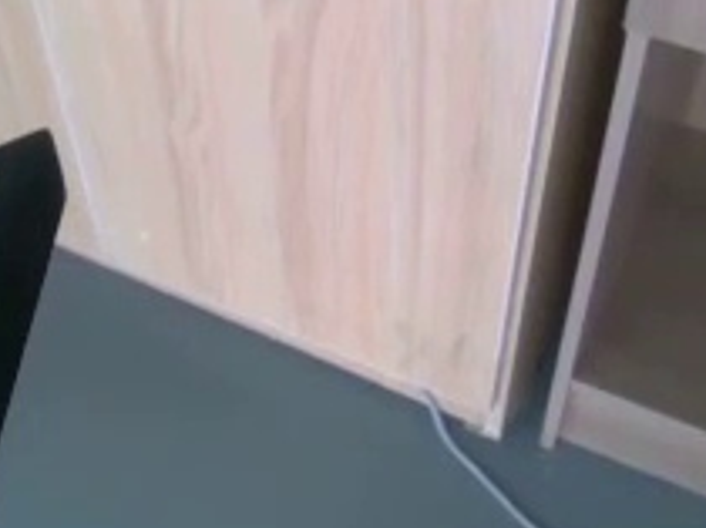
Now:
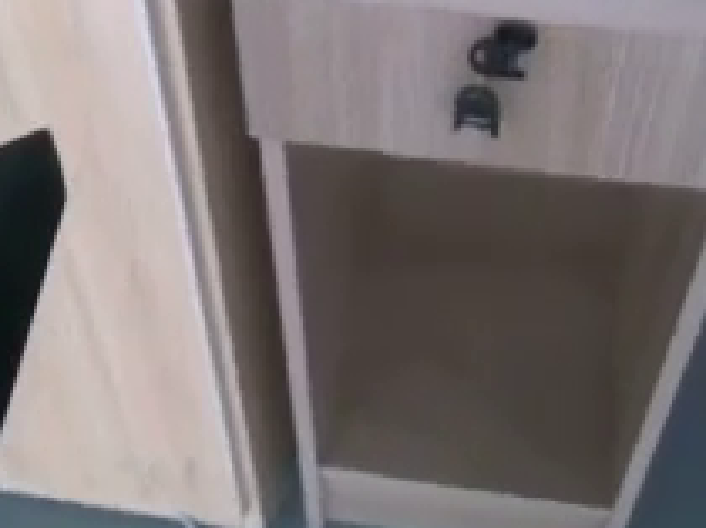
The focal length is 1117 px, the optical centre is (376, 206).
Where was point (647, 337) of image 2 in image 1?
out of view
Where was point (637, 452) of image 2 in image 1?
out of view
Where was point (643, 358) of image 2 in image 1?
out of view
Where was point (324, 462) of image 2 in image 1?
[577, 376]
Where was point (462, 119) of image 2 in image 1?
out of view
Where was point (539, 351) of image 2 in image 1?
out of view
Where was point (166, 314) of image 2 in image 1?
[491, 187]
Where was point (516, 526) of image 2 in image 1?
out of view
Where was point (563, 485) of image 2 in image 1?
out of view
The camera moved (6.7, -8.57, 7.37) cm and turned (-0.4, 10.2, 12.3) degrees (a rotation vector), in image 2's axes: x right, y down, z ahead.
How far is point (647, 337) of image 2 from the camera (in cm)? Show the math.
Same point in image 1: out of view, so can't triangulate
Estimated depth ≈ 77.0 cm
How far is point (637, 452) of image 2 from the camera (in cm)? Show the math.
Same point in image 1: out of view, so can't triangulate
Estimated depth ≈ 77.3 cm
